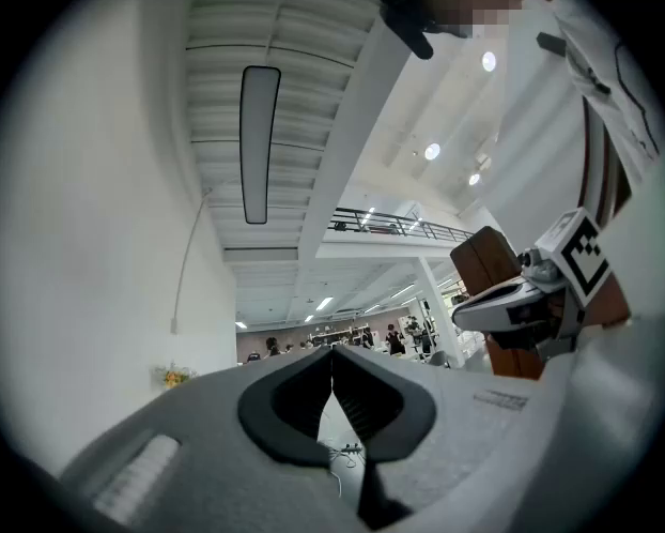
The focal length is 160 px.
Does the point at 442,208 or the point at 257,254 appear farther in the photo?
the point at 442,208

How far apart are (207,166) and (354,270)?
3387 millimetres

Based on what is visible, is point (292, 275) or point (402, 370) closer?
point (402, 370)

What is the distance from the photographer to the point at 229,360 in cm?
188.7

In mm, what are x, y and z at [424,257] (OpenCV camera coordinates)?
(2149, -210, 3432)

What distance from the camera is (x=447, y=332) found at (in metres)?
2.624

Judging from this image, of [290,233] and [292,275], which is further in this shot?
[292,275]

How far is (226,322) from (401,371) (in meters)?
2.663

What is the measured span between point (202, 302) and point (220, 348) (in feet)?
2.417

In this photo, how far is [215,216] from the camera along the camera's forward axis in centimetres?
163.2

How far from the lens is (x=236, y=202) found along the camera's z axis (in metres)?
1.564

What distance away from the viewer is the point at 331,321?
18.228ft

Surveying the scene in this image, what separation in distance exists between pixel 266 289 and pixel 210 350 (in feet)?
8.386

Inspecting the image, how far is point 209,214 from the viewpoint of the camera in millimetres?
1533

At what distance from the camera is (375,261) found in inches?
120.90

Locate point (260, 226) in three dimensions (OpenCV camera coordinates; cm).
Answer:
(-95.3, -53.0, 199.0)

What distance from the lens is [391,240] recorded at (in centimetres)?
319.0

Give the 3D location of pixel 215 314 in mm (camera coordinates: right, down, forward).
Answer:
(-1424, 582, 1671)

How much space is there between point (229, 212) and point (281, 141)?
1.021m

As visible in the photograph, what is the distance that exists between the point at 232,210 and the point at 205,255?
0.591 meters

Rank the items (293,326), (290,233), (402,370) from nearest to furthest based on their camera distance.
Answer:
(402,370), (290,233), (293,326)

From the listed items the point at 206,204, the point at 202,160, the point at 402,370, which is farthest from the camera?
the point at 206,204

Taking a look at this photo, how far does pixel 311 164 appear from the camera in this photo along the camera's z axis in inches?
55.50
